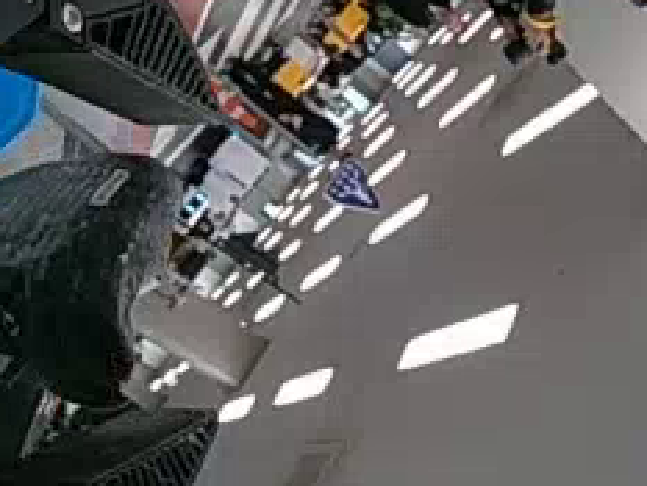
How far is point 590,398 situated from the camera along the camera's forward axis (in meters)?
2.406

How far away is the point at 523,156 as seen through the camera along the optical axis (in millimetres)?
4952

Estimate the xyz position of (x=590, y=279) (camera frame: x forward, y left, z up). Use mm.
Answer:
(3001, -1409, -189)

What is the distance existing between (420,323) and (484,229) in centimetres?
90.6

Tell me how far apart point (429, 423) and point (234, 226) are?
7481 mm

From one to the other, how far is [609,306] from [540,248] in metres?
1.010

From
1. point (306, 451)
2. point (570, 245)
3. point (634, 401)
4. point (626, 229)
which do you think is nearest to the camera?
point (634, 401)

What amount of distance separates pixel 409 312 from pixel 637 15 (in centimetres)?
298.7

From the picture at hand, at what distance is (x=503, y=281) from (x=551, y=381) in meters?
1.167

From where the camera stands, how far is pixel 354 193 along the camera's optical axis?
5.496 m

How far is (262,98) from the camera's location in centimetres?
711.6

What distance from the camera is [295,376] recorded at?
6.075m

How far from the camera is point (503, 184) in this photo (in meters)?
4.880

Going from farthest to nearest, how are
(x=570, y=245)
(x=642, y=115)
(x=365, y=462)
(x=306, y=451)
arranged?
(x=306, y=451) → (x=365, y=462) → (x=570, y=245) → (x=642, y=115)

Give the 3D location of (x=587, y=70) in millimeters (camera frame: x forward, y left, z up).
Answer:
(2522, -1160, 766)

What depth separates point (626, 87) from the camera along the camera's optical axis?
8.113ft

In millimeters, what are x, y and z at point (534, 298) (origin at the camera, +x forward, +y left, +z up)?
(3353, -1228, -323)

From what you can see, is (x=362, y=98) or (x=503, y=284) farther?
(x=362, y=98)

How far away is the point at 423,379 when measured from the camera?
3.886 m

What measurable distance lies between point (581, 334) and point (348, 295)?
3809mm

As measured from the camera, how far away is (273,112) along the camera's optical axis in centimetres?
710.5

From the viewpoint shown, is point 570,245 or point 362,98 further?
point 362,98
